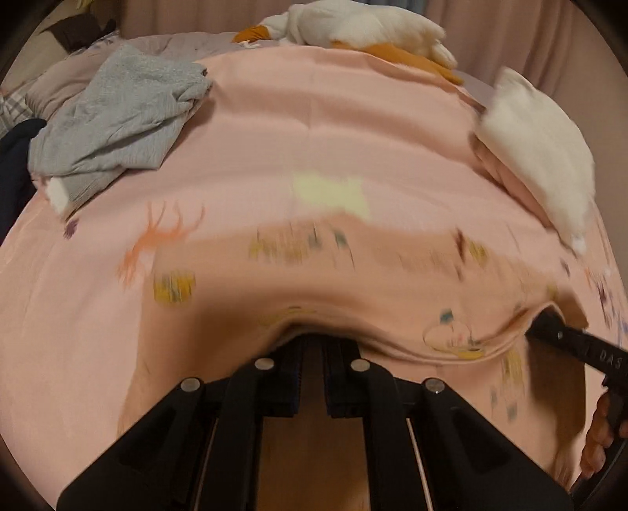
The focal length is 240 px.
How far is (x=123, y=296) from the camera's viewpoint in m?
0.124

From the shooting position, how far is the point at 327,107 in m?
0.259

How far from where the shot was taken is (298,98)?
0.254m

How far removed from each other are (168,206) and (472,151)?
37.1 centimetres

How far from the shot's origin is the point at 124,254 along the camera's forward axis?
0.464ft

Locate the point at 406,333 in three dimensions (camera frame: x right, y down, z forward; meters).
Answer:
(0.050, 0.041, 0.121)

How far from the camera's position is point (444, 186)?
23.4 centimetres

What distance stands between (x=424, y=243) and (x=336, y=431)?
0.496 ft

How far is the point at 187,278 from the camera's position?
0.369ft

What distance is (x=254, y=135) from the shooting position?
0.814 ft

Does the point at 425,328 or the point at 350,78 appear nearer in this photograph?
the point at 425,328

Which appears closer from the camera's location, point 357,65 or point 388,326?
point 388,326

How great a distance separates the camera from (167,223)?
163mm

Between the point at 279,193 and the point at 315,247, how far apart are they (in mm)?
60

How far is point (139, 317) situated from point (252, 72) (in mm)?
309

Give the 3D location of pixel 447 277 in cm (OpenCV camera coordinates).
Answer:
(9.8, 1.5, 16.0)

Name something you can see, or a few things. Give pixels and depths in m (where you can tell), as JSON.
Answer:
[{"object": "small peach garment", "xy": [353, 275], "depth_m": 0.149}, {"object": "pink bedsheet", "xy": [274, 130], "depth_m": 0.258}, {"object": "crumpled grey garment", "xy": [117, 117]}]
